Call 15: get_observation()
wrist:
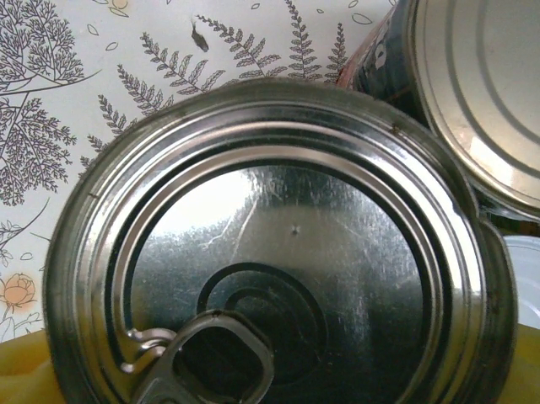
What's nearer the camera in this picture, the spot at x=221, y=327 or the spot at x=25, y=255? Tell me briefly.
Pretty sure it's the spot at x=221, y=327.
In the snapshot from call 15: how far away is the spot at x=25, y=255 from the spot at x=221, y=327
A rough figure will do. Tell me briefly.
Approximately 16 centimeters.
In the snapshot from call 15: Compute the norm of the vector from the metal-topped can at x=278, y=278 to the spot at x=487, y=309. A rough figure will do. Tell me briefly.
Just about 4 centimeters.
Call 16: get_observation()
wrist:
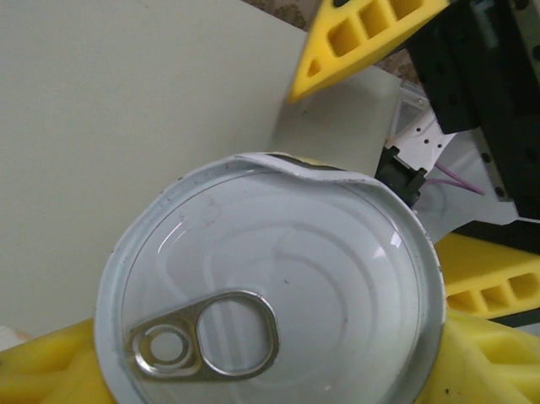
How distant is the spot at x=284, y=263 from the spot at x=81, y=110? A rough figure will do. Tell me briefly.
Straight line: 14 centimeters.
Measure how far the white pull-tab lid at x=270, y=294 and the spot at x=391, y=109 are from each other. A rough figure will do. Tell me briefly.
That's roughly 17 centimeters.
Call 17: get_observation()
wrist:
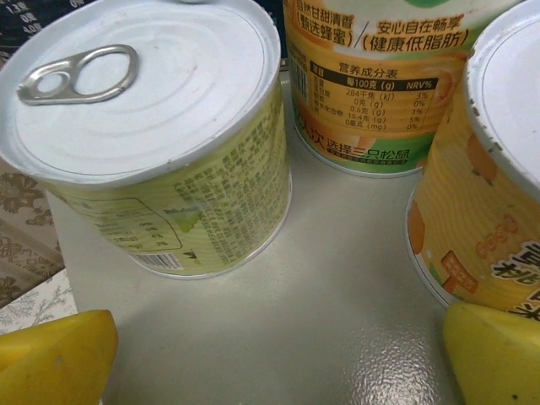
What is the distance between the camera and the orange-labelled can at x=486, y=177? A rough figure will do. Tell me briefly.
The camera is 6 centimeters from the orange-labelled can at x=486, y=177.
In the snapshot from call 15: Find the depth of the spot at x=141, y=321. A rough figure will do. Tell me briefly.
It's roughly 7 centimeters from the lens.
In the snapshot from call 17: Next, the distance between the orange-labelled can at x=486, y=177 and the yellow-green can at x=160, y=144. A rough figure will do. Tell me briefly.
It comes to 7 centimeters.
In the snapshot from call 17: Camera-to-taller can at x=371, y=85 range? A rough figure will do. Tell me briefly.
9 centimeters or so.
